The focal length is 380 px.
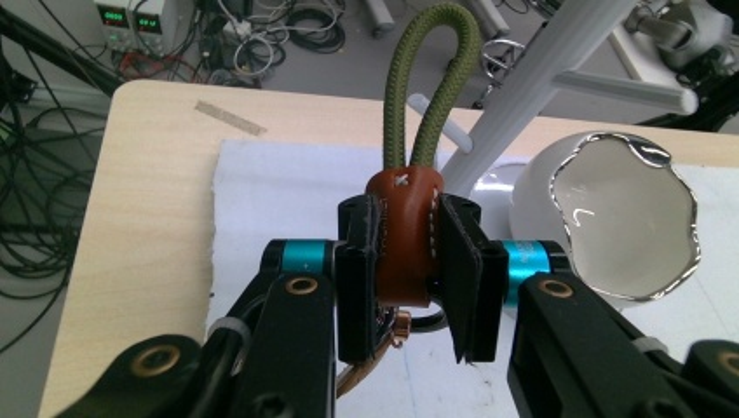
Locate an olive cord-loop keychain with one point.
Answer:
(405,229)

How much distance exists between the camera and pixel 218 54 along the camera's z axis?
3.879 ft

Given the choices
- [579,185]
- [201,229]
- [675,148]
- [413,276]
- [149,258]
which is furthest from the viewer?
[675,148]

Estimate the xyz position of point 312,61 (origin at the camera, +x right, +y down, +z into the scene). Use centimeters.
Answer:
(-20.3, -52.7, 135.1)

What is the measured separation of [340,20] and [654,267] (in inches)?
58.73

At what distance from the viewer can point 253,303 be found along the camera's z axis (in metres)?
0.073

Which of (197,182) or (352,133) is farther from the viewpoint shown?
(352,133)

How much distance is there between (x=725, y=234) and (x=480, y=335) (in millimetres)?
532

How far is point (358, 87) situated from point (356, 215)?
1.337 m

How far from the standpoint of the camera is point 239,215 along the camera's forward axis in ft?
0.953

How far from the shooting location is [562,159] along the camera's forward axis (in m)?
0.268

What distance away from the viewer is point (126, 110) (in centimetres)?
33.0

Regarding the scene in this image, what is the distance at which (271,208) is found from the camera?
30.0 centimetres

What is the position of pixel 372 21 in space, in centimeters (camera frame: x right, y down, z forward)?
(1.0, -74.8, 150.5)

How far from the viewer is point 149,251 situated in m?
0.278

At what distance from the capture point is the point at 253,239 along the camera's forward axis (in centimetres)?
28.4

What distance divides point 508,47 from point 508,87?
1565 mm

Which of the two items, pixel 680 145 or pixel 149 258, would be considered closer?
pixel 149 258
